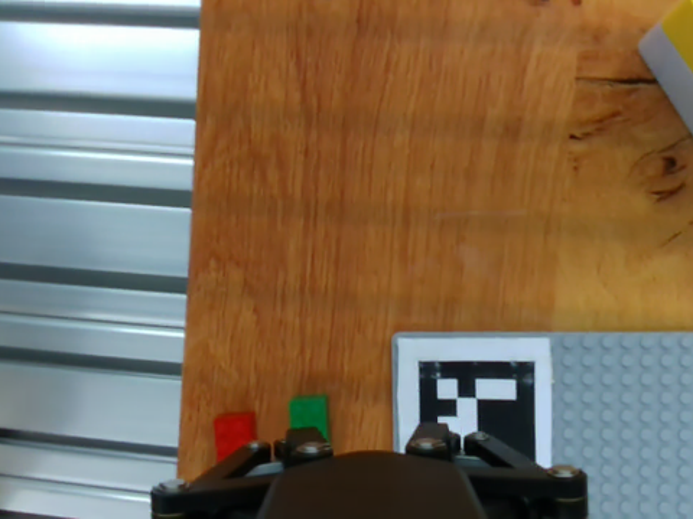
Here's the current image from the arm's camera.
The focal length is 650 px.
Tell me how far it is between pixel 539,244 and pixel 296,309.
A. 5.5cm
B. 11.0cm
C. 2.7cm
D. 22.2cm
B.
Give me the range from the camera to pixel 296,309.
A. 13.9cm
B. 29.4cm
B.
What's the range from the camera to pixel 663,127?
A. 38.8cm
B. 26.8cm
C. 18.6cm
B.
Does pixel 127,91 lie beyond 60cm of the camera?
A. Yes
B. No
B.
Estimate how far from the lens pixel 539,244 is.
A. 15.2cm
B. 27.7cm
B.
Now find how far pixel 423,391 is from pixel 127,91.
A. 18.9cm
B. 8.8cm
A.
